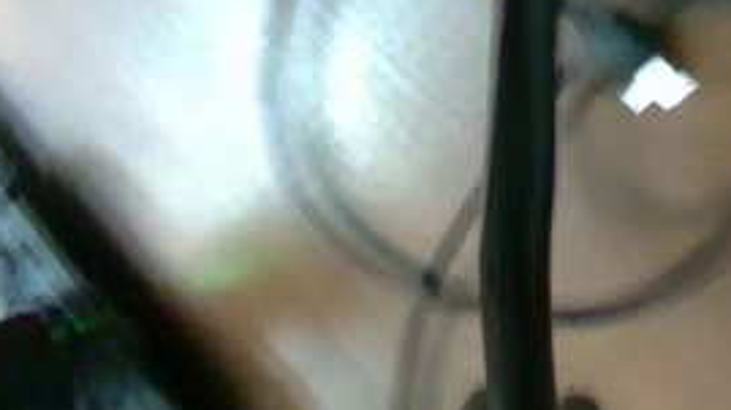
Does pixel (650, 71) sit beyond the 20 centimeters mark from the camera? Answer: Yes
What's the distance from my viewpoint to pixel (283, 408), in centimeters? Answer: ~41 centimeters
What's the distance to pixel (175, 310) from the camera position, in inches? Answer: ~18 inches
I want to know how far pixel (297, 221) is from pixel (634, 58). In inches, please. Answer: ~7 inches
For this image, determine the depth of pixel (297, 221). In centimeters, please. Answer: ~39 centimeters
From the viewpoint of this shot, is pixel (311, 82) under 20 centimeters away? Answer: No
